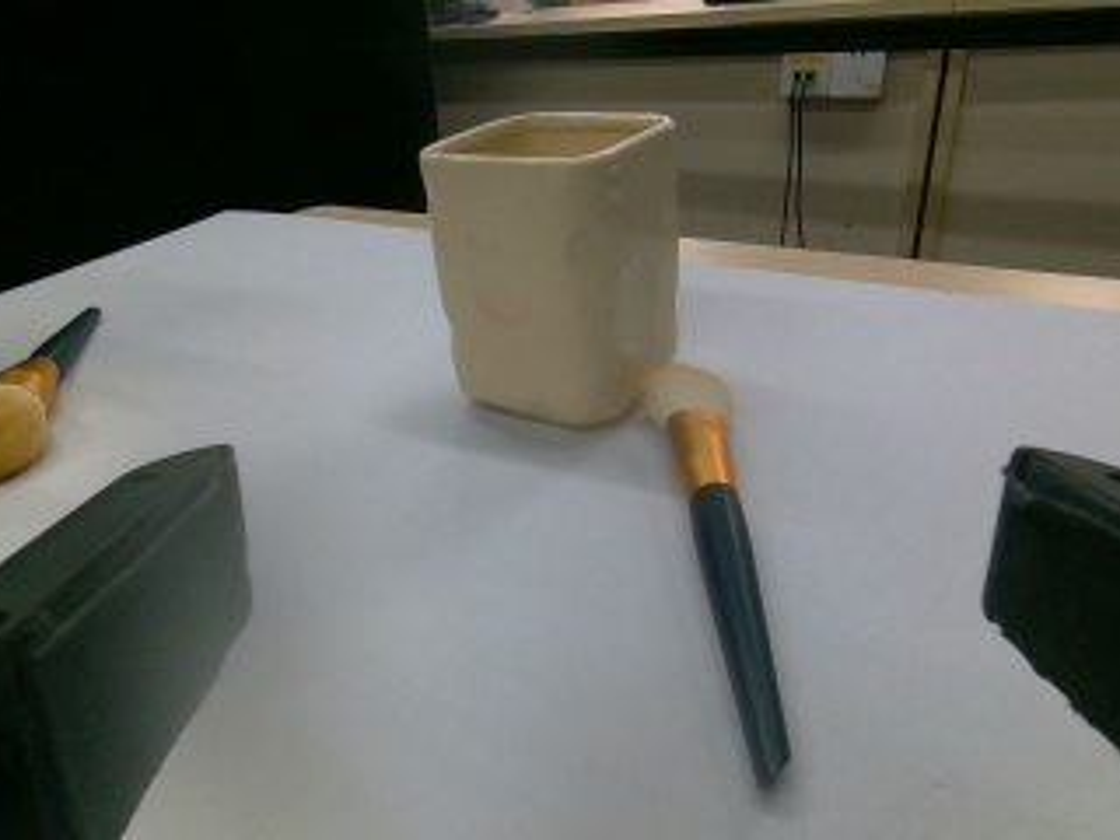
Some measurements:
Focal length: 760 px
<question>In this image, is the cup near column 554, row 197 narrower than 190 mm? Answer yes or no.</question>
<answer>yes</answer>
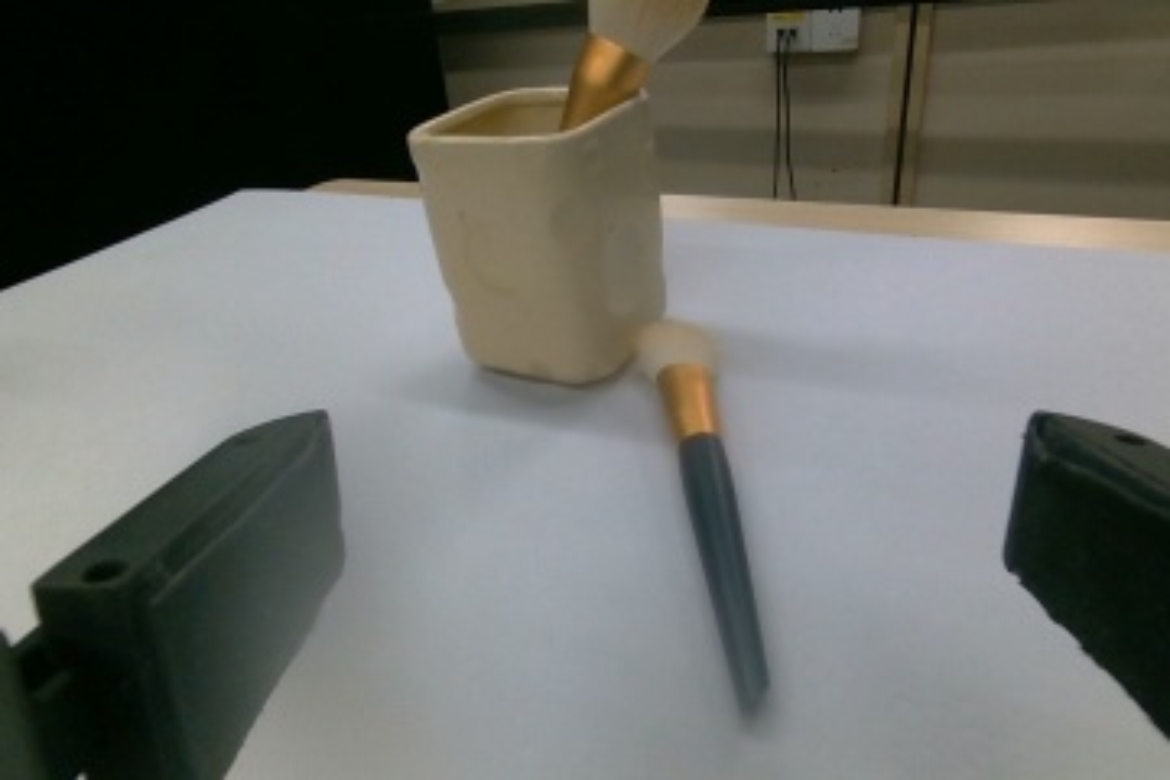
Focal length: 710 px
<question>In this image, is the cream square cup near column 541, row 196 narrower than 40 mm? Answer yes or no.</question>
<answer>no</answer>
